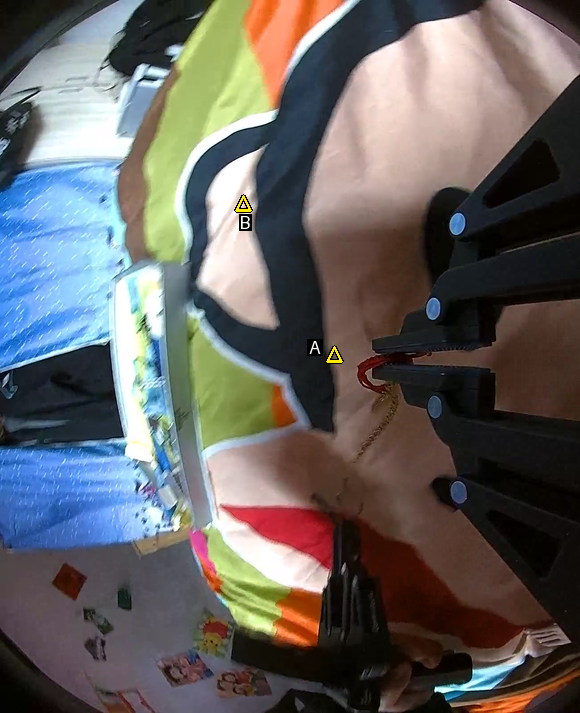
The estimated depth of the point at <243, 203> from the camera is 210 millimetres.
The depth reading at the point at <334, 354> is 216 millimetres.
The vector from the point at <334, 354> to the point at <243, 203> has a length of 156 millimetres.
